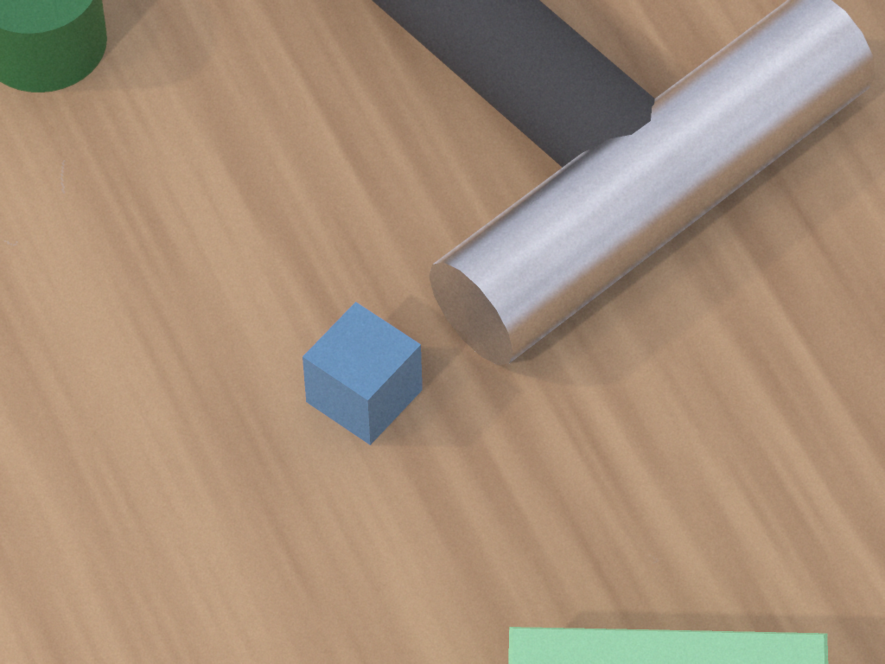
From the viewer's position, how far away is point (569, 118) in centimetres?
83.2

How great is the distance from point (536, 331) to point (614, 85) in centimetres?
6.1

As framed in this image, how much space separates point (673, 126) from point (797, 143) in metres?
0.042

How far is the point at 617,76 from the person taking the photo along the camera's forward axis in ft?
2.744

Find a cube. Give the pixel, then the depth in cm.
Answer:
(362,373), 80.1 cm

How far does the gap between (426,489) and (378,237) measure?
67 mm

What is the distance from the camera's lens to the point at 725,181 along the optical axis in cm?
83.0

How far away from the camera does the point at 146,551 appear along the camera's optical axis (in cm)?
79.8

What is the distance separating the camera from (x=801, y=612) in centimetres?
78.8

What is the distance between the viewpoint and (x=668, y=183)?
0.820m

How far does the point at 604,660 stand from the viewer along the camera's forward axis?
29.74 inches

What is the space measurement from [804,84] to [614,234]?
2.29 inches

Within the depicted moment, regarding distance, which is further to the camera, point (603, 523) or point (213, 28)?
point (213, 28)

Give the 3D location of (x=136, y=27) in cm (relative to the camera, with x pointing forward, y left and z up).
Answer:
(87.6, 7.1, 7.0)

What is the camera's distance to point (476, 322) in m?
0.814

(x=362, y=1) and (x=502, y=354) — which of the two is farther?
(x=362, y=1)

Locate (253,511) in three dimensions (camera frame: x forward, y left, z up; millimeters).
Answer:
(803, 40, -38)
